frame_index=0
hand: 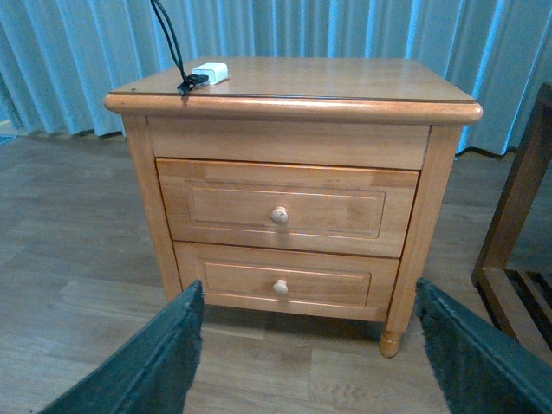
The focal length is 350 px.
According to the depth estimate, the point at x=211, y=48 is 5 ft from the camera.
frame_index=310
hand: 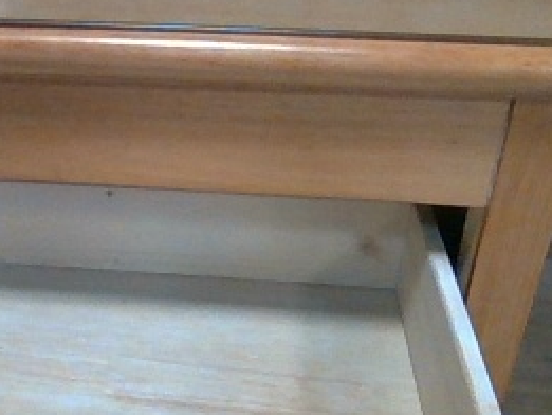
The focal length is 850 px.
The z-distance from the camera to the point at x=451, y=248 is 2 ft.
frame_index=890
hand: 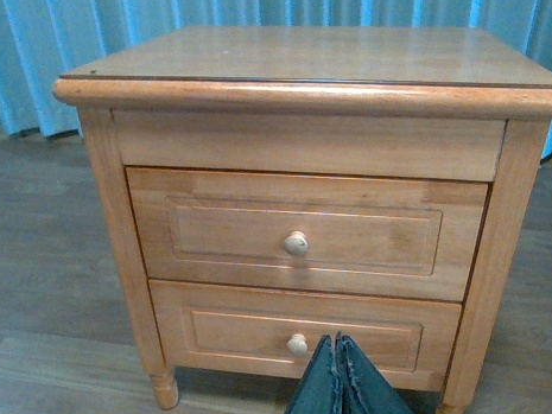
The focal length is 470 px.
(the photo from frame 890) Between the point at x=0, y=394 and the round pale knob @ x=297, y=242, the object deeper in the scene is the point at x=0, y=394.
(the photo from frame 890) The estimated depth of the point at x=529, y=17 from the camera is 5 ft.
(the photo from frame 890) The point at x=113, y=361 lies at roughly 3 ft from the camera.
